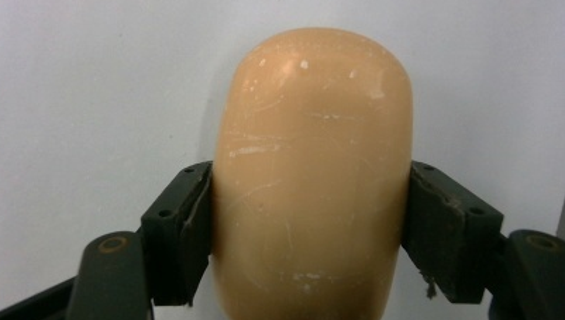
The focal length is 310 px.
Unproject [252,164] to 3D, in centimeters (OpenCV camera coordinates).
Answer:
(-0.8, 0.1, 8.2)

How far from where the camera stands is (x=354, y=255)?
0.081 m

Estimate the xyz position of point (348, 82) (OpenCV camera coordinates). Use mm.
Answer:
(17, -20, 80)

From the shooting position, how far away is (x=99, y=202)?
120 millimetres

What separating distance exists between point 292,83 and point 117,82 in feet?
0.256

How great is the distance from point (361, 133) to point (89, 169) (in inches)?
4.12

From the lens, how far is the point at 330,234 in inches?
3.13

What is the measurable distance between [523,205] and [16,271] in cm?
20.4

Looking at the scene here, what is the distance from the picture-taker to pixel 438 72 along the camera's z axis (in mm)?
122

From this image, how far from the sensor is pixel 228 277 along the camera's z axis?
8.7 cm

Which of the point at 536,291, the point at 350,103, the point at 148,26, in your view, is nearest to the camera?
the point at 536,291

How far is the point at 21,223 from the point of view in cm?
11.9

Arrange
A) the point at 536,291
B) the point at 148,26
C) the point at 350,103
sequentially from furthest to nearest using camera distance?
the point at 148,26 > the point at 350,103 > the point at 536,291

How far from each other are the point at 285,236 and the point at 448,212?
0.132 ft

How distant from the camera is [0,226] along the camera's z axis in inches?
4.65

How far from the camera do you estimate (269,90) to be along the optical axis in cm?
8.1

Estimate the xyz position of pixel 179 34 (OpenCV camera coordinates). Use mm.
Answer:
(-40, -49, 119)

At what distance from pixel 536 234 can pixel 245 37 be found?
10.8 centimetres

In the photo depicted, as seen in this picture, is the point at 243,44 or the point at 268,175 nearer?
the point at 268,175

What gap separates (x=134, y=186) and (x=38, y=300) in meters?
0.062

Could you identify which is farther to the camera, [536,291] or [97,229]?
[97,229]

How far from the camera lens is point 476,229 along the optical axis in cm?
6.8

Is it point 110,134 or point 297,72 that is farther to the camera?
point 110,134
